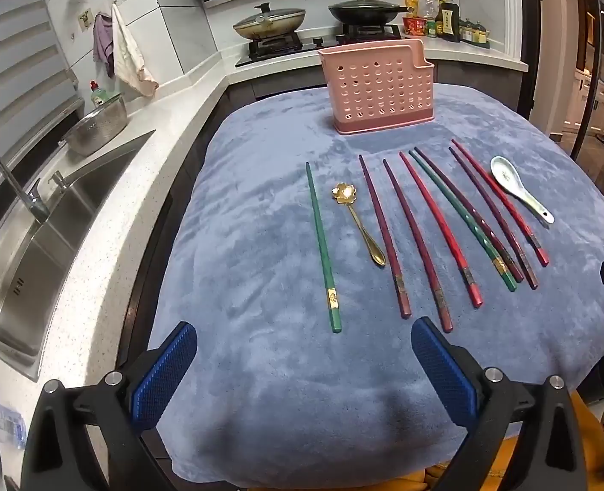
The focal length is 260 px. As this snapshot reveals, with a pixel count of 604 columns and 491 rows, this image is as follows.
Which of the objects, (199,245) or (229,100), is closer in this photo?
(199,245)

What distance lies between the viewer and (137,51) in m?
0.582

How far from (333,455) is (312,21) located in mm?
1598

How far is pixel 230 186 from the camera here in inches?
14.80

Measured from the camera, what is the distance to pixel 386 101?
367mm

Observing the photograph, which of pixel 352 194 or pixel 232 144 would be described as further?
pixel 232 144

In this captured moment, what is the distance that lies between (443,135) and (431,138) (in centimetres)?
2.9

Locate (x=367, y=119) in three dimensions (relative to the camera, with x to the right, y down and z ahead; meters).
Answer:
(0.110, -0.210, 0.392)

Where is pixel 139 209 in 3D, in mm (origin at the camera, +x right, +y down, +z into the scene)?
(-223, -49, 310)

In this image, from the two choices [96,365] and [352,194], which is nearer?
[96,365]

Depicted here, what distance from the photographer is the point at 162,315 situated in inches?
10.01

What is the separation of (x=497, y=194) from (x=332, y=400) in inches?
11.83

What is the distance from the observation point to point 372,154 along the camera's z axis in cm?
35.7

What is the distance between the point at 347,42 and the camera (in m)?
0.821

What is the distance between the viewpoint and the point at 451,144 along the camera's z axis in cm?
33.6

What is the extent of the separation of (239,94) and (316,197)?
752 mm

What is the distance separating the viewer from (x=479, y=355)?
0.542 ft

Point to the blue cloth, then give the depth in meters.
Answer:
(259, 265), 0.266 meters
